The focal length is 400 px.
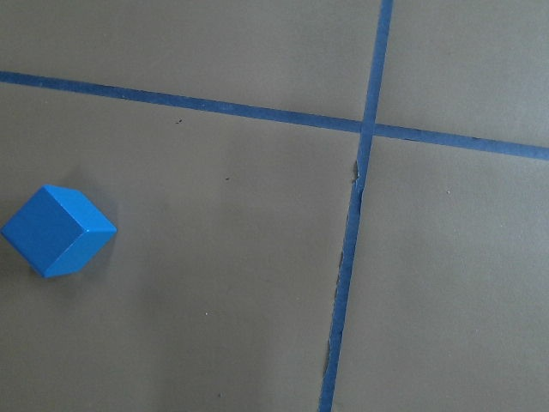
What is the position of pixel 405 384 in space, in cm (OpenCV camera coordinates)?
(10.7, 14.8, 32.5)

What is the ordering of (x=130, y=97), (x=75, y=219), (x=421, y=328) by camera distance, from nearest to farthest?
(x=75, y=219), (x=421, y=328), (x=130, y=97)

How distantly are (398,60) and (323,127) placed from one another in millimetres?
86

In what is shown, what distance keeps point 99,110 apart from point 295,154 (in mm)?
178

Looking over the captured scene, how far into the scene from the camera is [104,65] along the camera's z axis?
0.35m

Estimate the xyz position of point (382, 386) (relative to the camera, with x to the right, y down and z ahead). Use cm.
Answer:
(8.9, 15.0, 32.6)

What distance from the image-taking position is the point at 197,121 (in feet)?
1.13

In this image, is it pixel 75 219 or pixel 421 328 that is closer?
pixel 75 219

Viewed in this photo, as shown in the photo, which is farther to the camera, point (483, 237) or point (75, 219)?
point (483, 237)

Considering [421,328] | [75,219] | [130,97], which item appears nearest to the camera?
[75,219]

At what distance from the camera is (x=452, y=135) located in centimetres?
33.4

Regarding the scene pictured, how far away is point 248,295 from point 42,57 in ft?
0.92

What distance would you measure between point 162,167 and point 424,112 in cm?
22.9

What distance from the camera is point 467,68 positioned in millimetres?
337

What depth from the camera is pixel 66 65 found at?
1.156 feet

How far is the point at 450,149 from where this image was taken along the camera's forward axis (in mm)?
334

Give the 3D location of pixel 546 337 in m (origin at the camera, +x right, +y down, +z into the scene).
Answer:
(0.223, 0.109, 0.322)

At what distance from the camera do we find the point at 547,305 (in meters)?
0.32

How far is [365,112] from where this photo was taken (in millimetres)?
338

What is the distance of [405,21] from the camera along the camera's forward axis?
0.34 m

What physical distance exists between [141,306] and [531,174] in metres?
0.35

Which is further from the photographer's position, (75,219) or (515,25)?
(515,25)

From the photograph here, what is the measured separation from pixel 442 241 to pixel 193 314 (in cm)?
21.8
